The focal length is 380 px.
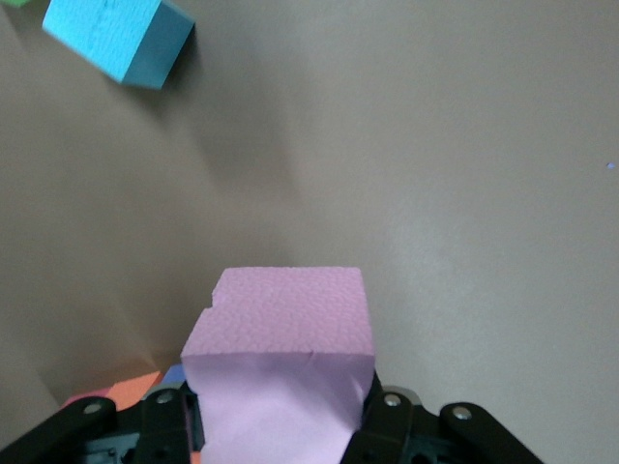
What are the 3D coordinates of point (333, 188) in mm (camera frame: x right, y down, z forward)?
(18, -41, 323)

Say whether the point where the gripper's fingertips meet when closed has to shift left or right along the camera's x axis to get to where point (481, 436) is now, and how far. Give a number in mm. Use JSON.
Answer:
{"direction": "right", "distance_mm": 54}

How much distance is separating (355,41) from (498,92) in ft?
0.390

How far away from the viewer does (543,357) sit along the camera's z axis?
1.188 feet

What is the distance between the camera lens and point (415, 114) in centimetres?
30.0

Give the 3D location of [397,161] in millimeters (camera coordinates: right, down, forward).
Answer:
(70, -62, 313)

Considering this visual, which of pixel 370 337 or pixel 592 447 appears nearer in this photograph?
pixel 370 337

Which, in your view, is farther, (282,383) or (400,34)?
(400,34)

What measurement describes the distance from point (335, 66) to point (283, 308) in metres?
0.226

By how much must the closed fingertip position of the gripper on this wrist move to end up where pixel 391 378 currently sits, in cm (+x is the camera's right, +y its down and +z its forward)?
(9.0, 8.3, 21.6)

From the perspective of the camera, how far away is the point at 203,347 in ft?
0.380

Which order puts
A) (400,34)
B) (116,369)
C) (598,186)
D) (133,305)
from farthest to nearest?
1. (116,369)
2. (133,305)
3. (598,186)
4. (400,34)

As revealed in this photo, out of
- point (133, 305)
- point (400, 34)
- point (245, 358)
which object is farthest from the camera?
point (133, 305)

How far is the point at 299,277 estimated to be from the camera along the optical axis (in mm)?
155

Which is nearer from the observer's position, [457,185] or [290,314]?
[290,314]

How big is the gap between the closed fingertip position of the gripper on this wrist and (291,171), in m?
0.195

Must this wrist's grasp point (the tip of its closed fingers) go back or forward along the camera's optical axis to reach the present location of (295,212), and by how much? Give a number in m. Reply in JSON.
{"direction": "forward", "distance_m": 0.167}

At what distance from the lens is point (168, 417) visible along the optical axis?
0.340 feet

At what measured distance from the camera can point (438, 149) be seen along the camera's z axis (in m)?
0.308

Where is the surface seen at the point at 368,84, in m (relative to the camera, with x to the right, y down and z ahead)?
(0.045, -0.120, 0.295)

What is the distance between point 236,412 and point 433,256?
25.7cm

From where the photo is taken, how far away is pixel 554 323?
35.0 centimetres

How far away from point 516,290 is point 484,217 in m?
0.079

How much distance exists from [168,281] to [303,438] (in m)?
0.274

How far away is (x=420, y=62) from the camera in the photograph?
0.945ft

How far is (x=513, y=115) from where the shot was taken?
0.971 ft

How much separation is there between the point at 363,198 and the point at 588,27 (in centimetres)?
20.6
